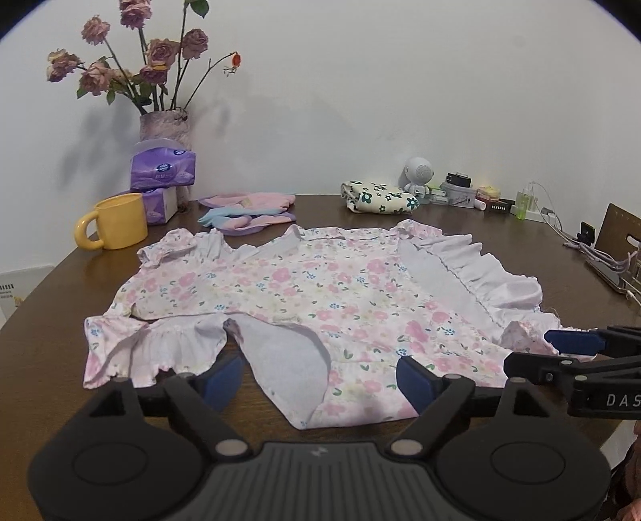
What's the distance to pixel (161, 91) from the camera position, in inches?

Roughly 19 in.

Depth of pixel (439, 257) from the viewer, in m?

It's about 0.43 m away.

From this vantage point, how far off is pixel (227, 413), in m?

0.18 m from the camera.

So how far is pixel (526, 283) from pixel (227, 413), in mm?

That's roughly 352 mm.

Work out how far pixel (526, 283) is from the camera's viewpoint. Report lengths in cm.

30 cm from the camera.

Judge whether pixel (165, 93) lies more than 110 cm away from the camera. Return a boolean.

false

